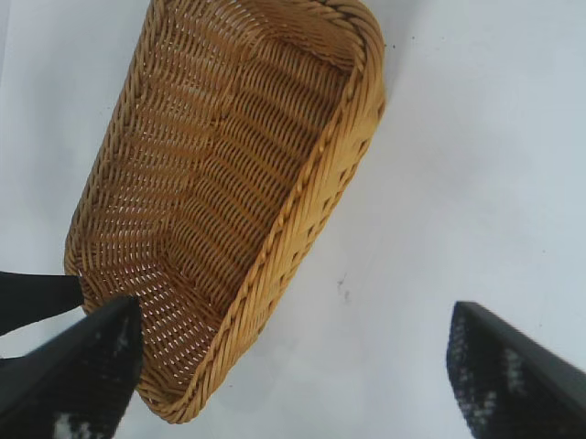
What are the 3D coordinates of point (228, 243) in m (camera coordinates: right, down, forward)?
(-0.055, 0.026, 0.372)

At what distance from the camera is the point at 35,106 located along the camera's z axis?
1.775ft

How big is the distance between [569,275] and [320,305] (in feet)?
0.51

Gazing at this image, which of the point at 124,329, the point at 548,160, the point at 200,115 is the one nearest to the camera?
the point at 124,329

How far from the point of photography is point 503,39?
0.26 metres

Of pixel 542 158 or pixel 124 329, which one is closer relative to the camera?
pixel 124 329

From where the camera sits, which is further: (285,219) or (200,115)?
(200,115)

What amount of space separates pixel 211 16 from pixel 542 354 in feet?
1.03

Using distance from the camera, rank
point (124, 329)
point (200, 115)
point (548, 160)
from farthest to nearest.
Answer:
point (200, 115)
point (548, 160)
point (124, 329)

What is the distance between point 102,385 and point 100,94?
1.423ft

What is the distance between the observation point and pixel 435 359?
0.28 m

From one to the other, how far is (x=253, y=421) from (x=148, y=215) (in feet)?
0.61

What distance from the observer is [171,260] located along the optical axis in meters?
0.41

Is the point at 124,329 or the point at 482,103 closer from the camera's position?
the point at 124,329

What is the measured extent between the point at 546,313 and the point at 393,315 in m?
0.09

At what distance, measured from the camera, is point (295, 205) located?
252 millimetres

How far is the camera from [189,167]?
0.39 metres

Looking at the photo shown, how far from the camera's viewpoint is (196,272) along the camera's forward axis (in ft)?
1.28

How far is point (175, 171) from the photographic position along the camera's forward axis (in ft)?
1.26

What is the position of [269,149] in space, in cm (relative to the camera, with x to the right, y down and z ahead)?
(-2.1, -4.7, 34.9)

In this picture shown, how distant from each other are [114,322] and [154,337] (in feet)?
0.84

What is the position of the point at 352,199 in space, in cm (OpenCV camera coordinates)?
(3.8, -0.8, 31.5)

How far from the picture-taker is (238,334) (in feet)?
0.92
